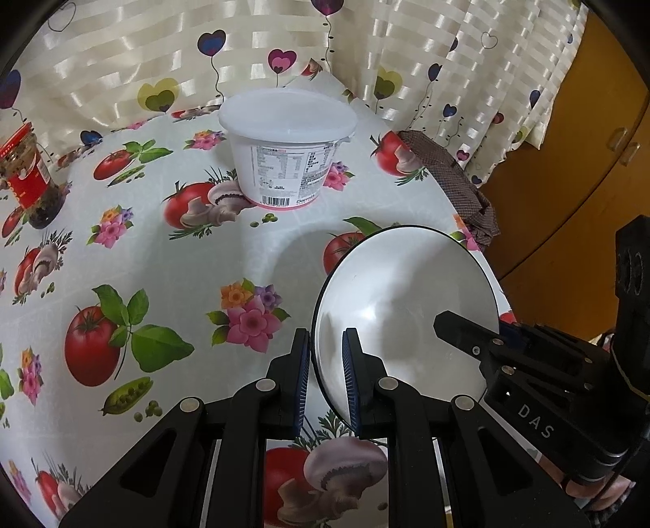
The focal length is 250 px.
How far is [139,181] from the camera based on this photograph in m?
0.22

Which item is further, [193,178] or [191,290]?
[193,178]

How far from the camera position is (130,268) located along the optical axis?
0.547 feet

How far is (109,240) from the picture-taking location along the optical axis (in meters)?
0.17

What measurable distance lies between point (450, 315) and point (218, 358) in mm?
152

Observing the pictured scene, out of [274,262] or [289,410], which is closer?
[289,410]

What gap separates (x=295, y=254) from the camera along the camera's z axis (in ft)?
0.67

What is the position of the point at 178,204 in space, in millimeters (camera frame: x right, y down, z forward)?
(-141, -67, 209)

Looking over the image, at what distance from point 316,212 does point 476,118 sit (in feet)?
2.06

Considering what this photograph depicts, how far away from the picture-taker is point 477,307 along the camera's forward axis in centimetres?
13.3

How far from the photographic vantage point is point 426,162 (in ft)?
1.69

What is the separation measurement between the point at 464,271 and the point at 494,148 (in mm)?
688

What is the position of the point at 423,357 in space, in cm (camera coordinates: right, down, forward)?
(6.7, 5.7, 15.2)

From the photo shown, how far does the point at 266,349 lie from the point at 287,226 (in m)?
0.11

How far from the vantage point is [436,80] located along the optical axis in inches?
16.53

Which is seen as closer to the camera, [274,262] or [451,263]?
[451,263]

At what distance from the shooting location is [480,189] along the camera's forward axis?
0.73m
